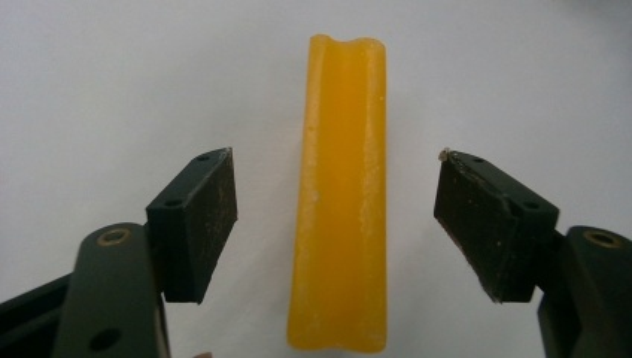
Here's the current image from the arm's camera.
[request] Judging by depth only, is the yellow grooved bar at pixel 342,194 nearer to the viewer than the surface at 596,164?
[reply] yes
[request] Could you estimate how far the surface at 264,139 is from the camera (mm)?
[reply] 181 mm
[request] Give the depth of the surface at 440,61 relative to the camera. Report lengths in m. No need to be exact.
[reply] 0.20 m
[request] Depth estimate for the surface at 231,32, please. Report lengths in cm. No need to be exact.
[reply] 20 cm
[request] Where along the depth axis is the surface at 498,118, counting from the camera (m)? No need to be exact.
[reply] 0.19 m
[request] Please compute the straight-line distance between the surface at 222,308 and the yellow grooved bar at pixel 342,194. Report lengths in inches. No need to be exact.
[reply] 4 in
